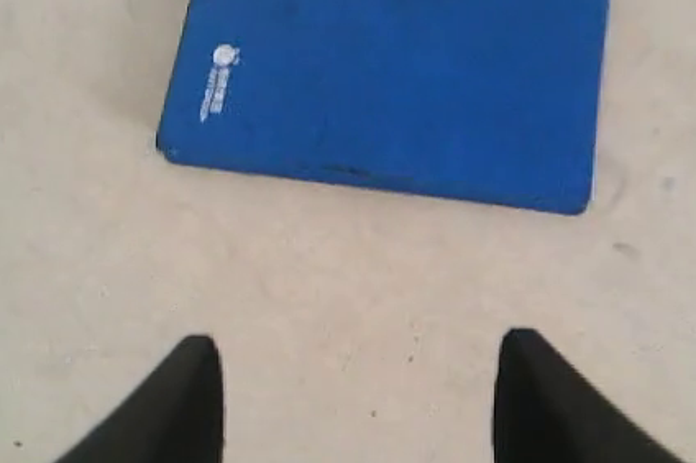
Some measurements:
In the plane perpendicular to the gripper's axis, the tool must move to align with the binder by 17 mm right and 6 mm up.
The approach-axis offset between the TCP and the binder is 258 mm.
